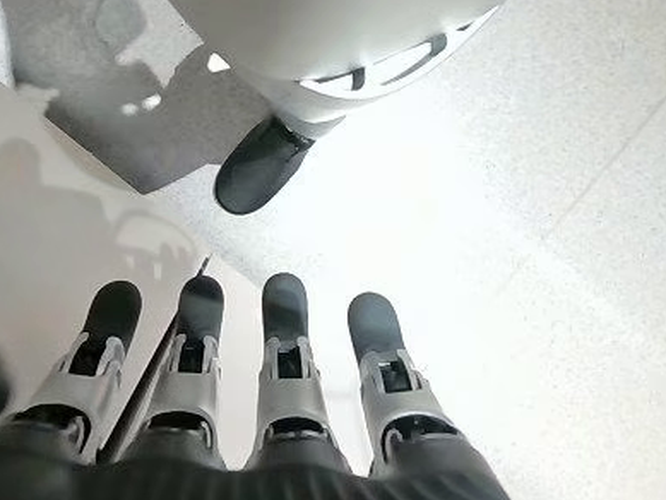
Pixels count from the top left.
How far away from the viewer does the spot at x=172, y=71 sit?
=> 50.2 cm
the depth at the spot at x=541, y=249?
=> 58.6 cm
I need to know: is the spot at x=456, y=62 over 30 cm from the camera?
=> yes
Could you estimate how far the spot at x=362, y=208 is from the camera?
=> 55.1 cm
